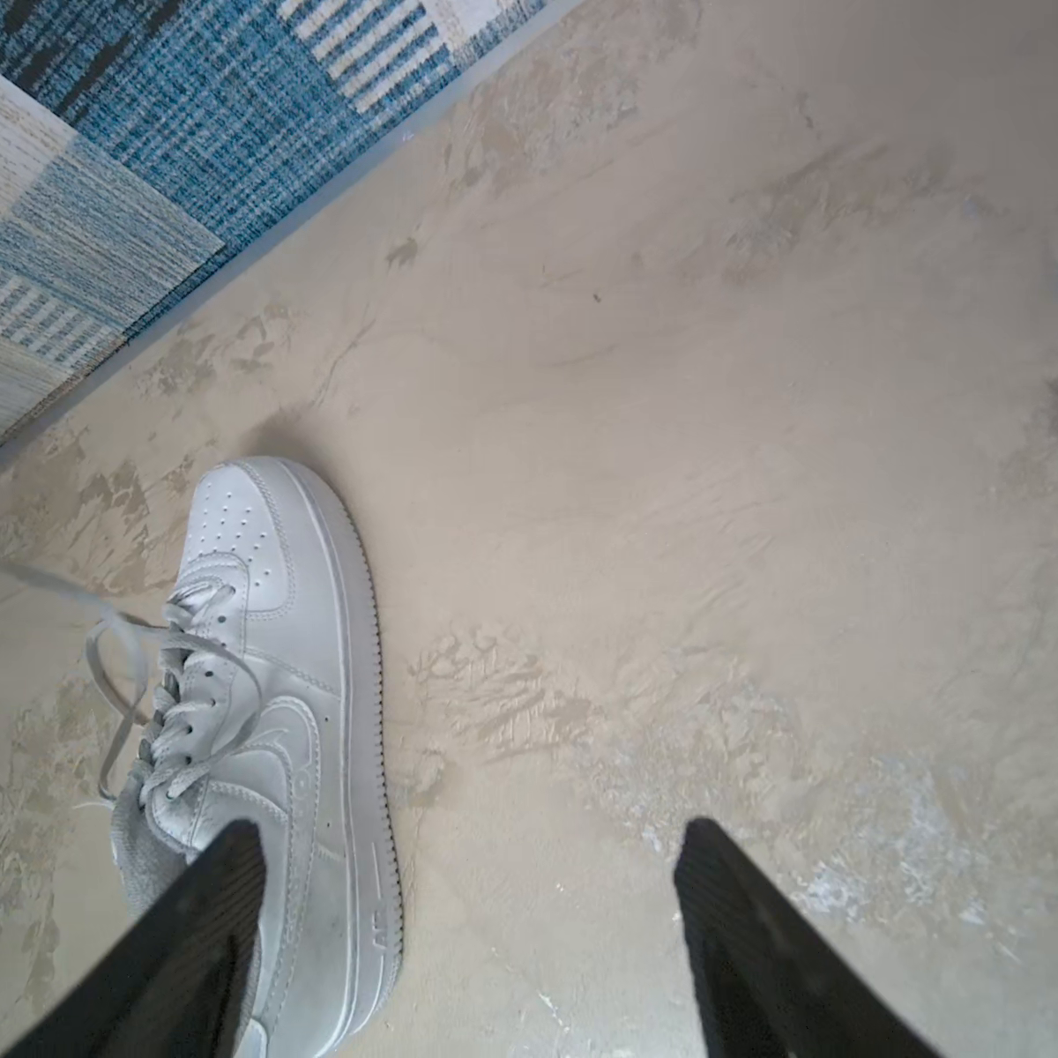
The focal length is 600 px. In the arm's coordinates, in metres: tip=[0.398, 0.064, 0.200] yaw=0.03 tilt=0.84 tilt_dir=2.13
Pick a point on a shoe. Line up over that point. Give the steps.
Shoe: at (259, 747)
Going straight down, the gripper lands at: (676, 743)
Error right in the picture ≈ -0.163 m
Error up in the picture ≈ -0.002 m
Picture right, in the arm's axes = (cos(yaw), sin(yaw)) = (cos(0.03), sin(0.03)) = (1.000, 0.030)
Picture up, in the arm's axes = (-sin(yaw), cos(yaw)) = (-0.030, 1.000)
Move = error right × picture right + error up × picture up = -0.163 × (1.000, 0.030) + (-0.002) × (-0.030, 1.000) = (-0.163, -0.007) m
Goal = tip + move = (0.398, 0.064) + (-0.163, -0.007) = (0.235, 0.057) m
Distance to move = √((-0.163)² + (-0.007)²) = 0.163 m
Already lined up (within 0.02 m)? 0.163 ≥ 0.02, so no
